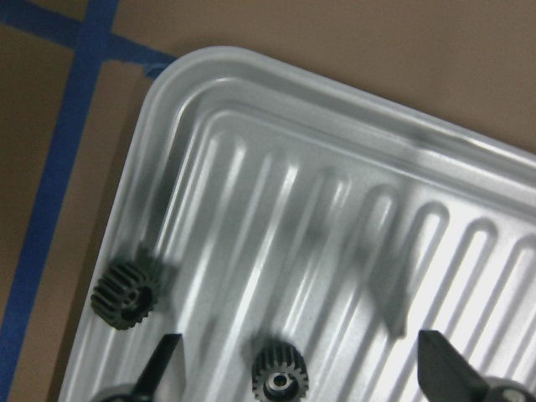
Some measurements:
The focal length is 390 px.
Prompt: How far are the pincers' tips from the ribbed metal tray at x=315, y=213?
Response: 0.055 m

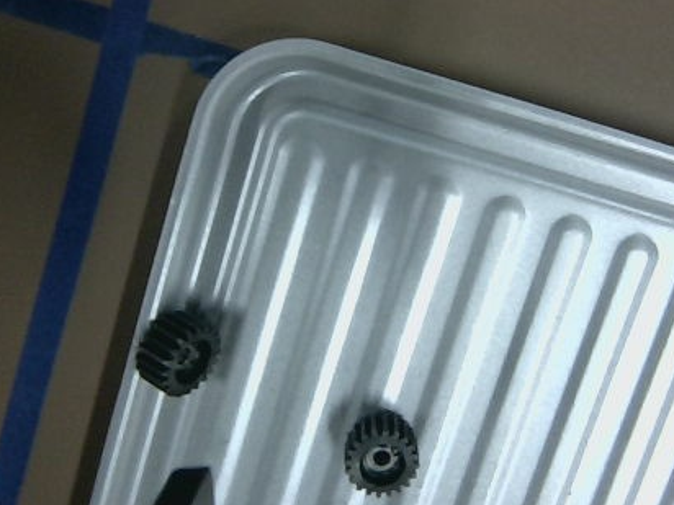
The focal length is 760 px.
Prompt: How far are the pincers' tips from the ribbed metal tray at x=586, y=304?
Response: 0.085 m

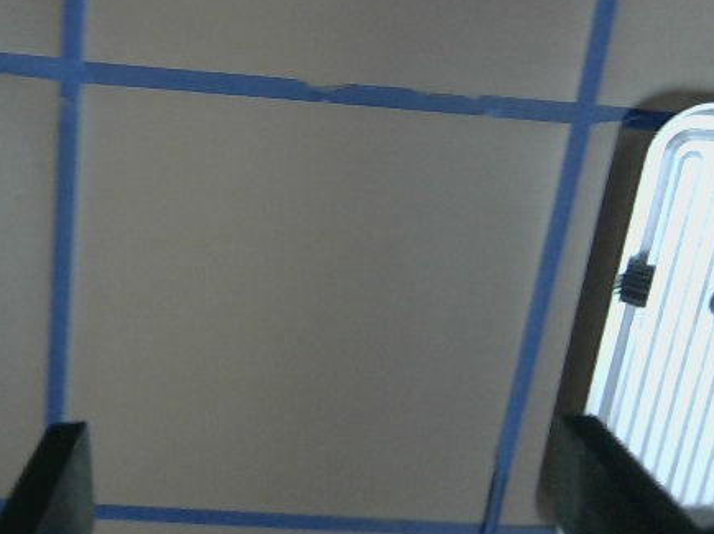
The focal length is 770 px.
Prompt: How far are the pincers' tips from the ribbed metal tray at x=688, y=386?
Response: 0.328 m

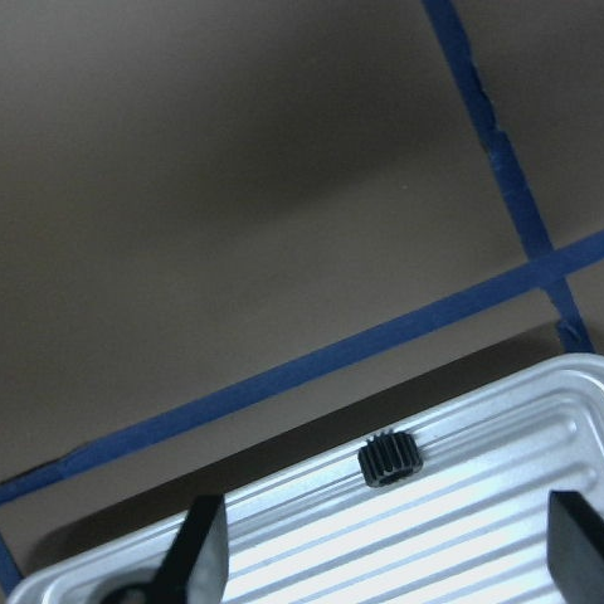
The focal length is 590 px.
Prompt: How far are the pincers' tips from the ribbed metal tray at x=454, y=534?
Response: 0.077 m

